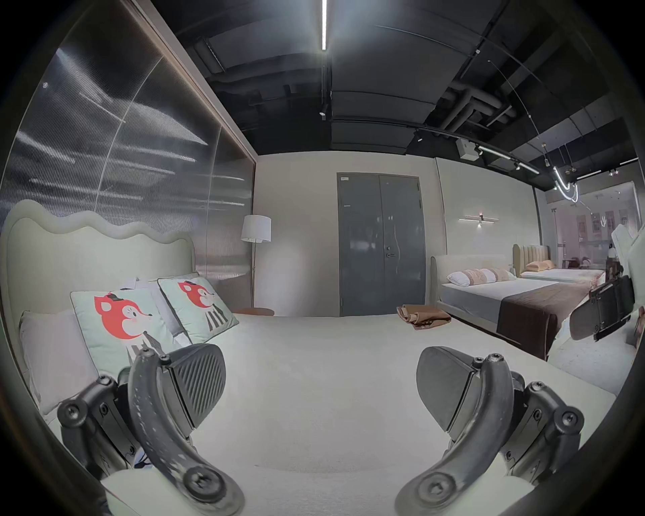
Along the viewing axis, the point at column 279, row 287 lies beyond the point at column 206, row 259 by 1.19 metres.
Along the viewing axis, the point at column 300, row 209 lies beyond the point at column 204, row 252 by 1.26 metres.
Along the viewing axis, the point at column 384, row 161 lies beyond the point at column 320, row 347 by 2.08 metres.
The point at column 392, row 169 has a depth from the camera of 2.91 metres.
distance from the point at column 392, row 169 to the point at column 204, row 252 is roughly 3.04 metres
The vector from the point at column 300, row 209 to the point at column 279, row 287 has a length of 1.26 metres.
As the crow flies, the point at column 384, row 161 to the point at column 320, row 347 is 3.13 metres.
